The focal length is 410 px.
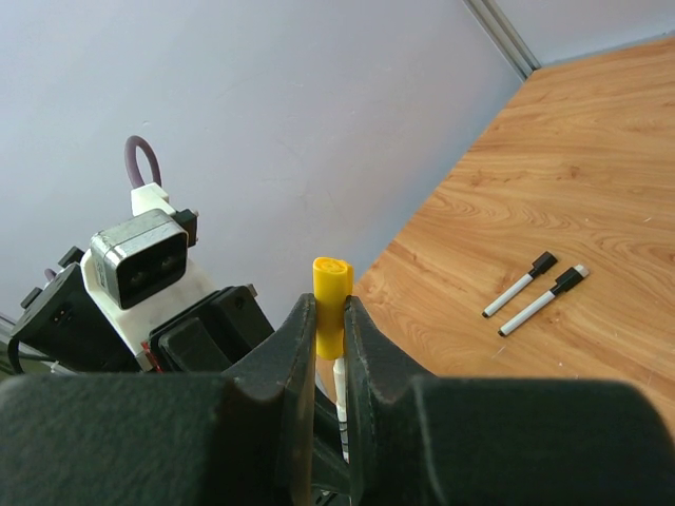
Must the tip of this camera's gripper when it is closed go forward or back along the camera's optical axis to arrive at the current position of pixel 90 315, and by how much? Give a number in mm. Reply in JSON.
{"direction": "forward", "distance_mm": 104}

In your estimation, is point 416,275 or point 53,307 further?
point 416,275

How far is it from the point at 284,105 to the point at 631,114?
534 mm

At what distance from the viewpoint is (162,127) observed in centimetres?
70.7

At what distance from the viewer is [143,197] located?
0.24 m

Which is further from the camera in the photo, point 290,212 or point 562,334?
point 290,212

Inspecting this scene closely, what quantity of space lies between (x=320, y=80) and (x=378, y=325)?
455 millimetres

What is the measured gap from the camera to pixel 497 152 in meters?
0.72

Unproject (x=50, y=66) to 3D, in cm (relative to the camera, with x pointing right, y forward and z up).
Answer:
(-45.3, 64.5, 29.2)

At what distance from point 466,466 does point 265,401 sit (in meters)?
0.02

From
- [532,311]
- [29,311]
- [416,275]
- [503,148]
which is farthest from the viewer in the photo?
[503,148]

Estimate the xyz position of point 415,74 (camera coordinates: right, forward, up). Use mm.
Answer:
(157, 797, 344)

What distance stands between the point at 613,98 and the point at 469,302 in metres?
0.36

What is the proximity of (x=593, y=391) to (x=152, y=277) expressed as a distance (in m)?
0.22

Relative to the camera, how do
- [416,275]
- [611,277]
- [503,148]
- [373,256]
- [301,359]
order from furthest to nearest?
[373,256]
[503,148]
[416,275]
[611,277]
[301,359]

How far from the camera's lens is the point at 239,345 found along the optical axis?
0.23 metres

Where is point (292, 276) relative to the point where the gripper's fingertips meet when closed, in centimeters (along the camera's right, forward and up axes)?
(-7.8, 68.0, -3.4)

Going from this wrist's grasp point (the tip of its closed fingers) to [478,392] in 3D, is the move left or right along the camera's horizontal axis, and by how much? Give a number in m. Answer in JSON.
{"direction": "right", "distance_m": 0.018}

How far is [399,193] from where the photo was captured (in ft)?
2.77

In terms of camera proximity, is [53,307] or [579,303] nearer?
[53,307]

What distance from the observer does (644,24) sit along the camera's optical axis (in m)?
0.61

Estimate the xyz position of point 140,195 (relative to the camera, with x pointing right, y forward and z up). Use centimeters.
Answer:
(-11.3, 23.7, 3.2)

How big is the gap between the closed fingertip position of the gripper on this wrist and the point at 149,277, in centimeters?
11.1

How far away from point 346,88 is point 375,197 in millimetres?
218

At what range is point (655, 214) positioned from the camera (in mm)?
407

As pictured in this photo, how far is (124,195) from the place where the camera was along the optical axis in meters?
0.72

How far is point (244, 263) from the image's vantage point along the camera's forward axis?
2.619ft
